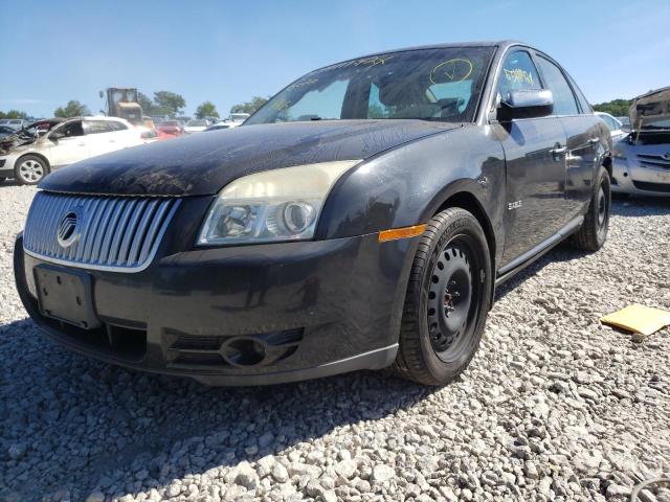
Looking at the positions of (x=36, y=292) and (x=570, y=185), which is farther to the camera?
(x=570, y=185)

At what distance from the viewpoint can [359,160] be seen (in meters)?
1.79

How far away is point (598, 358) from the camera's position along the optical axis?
8.10 feet

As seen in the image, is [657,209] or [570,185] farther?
[657,209]

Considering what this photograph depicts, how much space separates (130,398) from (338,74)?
2.22 metres

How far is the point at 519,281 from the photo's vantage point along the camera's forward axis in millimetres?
3719

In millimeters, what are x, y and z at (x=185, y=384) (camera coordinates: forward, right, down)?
(2322, -678, 606)

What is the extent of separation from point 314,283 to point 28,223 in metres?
1.43

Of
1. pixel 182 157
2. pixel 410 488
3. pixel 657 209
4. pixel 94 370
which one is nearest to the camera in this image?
pixel 410 488

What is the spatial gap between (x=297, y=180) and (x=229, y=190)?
229mm

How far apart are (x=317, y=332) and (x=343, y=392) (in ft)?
1.94

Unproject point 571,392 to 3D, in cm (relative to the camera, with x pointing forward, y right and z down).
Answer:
(215, 99, 60)

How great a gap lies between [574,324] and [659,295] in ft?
3.08

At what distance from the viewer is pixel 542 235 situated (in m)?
3.20

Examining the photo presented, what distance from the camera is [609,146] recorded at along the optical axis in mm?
4668

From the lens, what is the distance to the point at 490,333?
9.10ft

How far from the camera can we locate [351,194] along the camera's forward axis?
1.70m

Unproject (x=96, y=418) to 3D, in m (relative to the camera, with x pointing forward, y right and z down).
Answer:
(2.08, -0.97, 0.68)

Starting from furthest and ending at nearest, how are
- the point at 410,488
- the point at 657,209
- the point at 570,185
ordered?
1. the point at 657,209
2. the point at 570,185
3. the point at 410,488

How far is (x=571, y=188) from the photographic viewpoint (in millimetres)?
3496

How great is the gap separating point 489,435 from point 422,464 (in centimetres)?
31

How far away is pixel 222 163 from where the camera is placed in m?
1.80

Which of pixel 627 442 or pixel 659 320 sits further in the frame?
pixel 659 320
